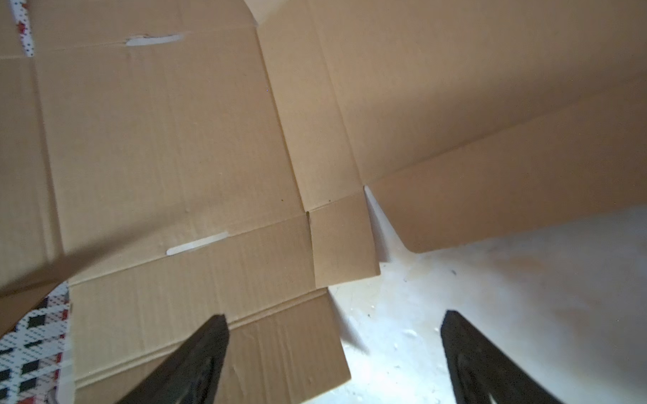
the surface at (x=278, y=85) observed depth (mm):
200
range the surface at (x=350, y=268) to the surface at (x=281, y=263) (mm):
47
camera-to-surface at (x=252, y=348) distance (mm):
148
